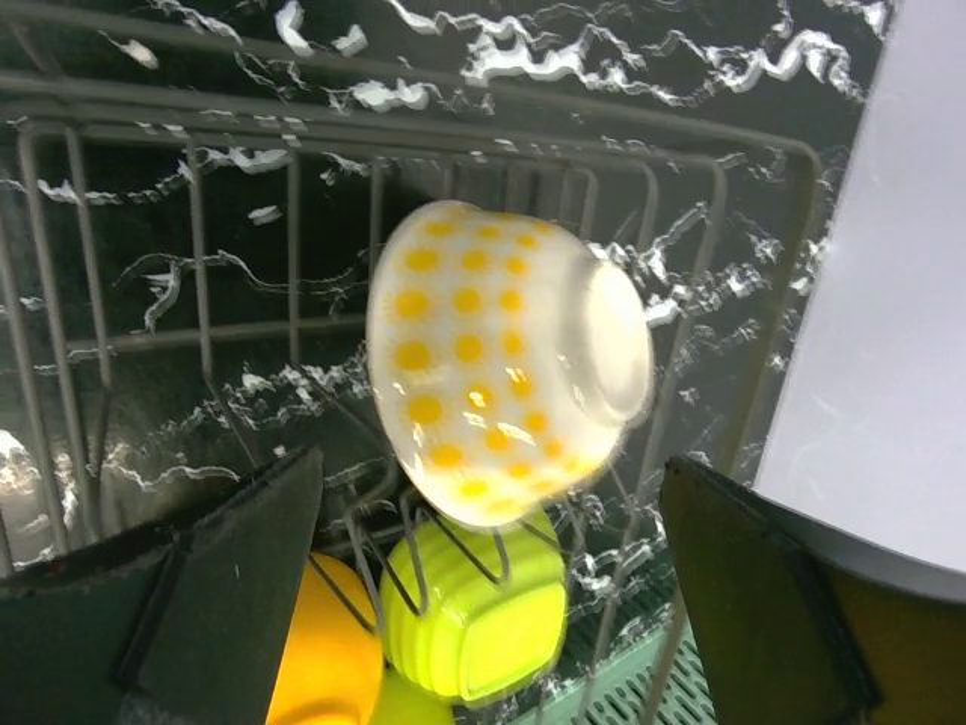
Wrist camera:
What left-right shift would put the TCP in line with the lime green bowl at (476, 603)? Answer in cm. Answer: Left 0.4 centimetres.
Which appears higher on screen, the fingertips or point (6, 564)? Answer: The fingertips.
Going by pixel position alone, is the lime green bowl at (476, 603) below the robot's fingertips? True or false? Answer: True.
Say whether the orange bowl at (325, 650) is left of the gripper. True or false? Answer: True.
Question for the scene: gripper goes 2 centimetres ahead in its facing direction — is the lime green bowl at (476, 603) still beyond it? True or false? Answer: False.
